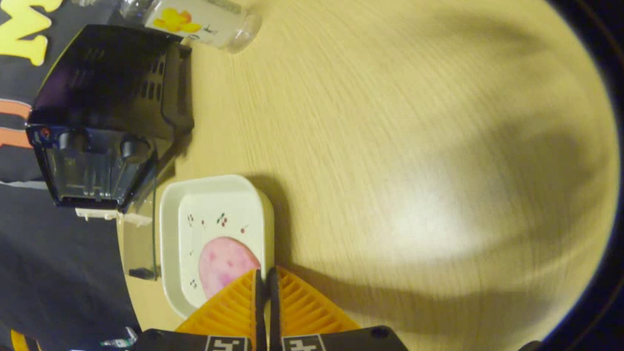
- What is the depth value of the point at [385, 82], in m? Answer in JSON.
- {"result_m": 0.12}
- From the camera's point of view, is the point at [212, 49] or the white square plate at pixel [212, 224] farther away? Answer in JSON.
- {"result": "point at [212, 49]"}
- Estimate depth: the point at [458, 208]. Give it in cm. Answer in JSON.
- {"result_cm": 10}
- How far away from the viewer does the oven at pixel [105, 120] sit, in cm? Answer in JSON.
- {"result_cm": 16}
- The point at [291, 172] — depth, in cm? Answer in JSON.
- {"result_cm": 16}
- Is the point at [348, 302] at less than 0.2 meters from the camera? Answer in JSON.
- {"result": true}
